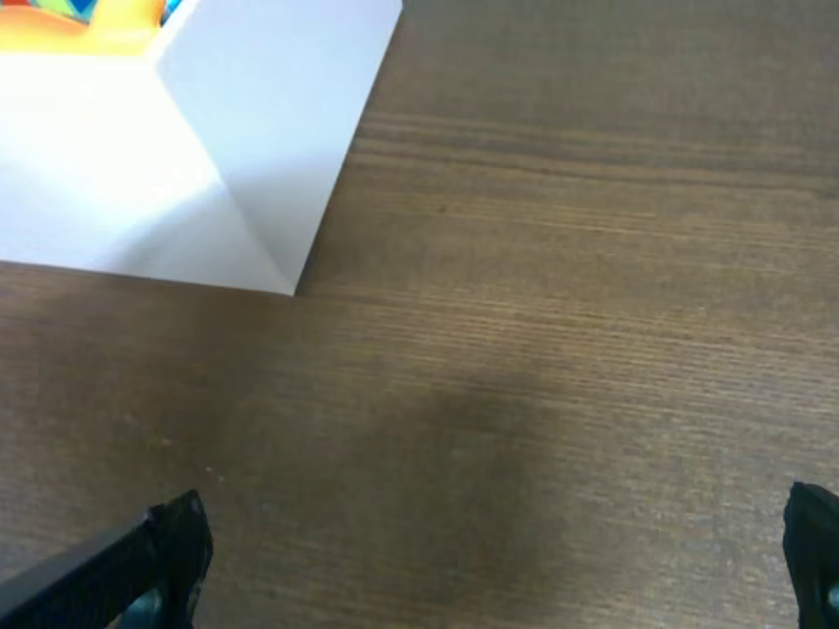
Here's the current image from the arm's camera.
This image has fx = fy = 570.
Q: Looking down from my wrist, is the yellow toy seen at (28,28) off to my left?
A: yes
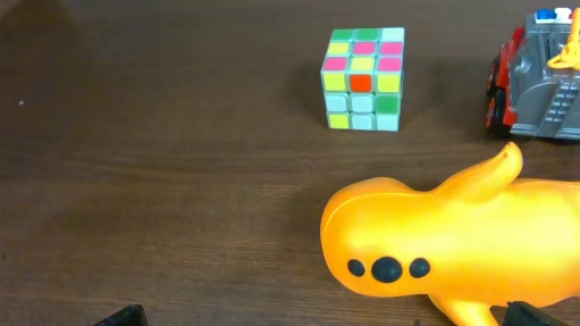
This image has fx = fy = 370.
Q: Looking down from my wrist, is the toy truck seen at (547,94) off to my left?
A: no
